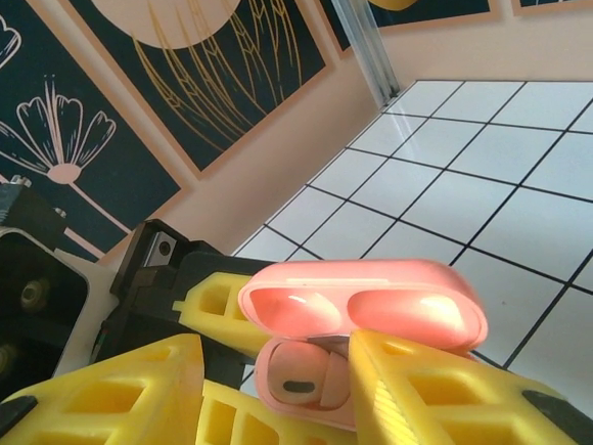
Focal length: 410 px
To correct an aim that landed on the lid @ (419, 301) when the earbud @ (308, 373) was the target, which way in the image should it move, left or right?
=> left
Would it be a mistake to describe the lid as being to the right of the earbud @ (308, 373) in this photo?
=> no
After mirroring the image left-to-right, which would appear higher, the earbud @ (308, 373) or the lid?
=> the lid
